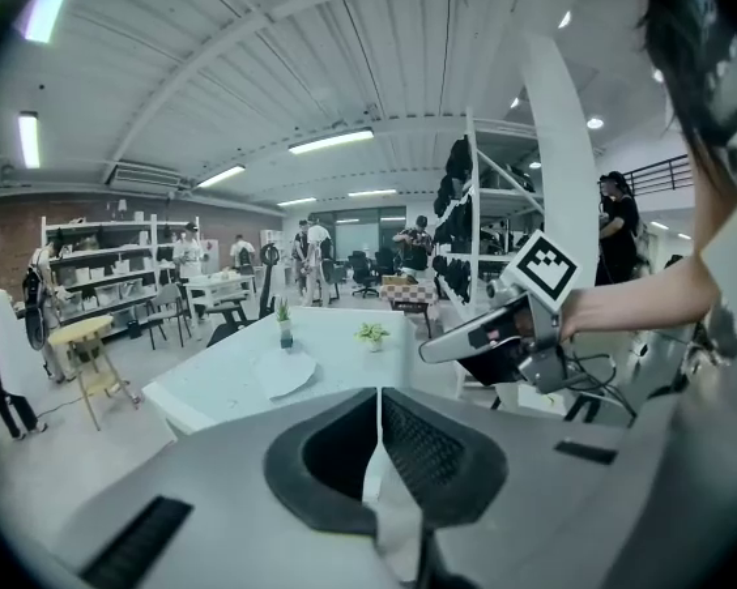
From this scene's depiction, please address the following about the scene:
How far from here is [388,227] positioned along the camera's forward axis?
15.162 ft

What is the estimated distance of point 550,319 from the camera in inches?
5.52

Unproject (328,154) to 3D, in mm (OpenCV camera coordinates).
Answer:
(-770, -2632, 3207)

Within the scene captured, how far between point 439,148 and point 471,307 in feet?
10.86

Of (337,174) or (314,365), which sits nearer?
(314,365)

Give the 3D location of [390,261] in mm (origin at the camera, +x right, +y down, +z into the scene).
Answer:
(497, -757, 4489)

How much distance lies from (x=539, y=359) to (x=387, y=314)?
77.6cm

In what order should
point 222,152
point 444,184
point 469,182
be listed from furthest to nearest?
point 222,152, point 444,184, point 469,182

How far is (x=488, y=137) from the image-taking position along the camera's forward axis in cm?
101.4

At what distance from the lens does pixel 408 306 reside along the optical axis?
247.5 cm

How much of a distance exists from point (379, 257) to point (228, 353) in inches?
163.05

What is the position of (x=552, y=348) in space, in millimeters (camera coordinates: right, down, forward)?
(180, 55, 148)

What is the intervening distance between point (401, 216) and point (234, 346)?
4.62m

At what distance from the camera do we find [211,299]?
200.1cm

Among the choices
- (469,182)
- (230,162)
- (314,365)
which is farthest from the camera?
(230,162)

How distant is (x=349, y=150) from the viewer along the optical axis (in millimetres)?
3107

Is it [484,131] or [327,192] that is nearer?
[484,131]

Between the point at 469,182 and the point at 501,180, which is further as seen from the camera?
the point at 469,182

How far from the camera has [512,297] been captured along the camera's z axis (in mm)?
176

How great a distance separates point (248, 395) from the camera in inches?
14.92

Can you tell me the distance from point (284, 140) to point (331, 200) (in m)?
2.15

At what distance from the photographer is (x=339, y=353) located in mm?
579

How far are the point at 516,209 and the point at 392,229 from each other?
341.5 centimetres
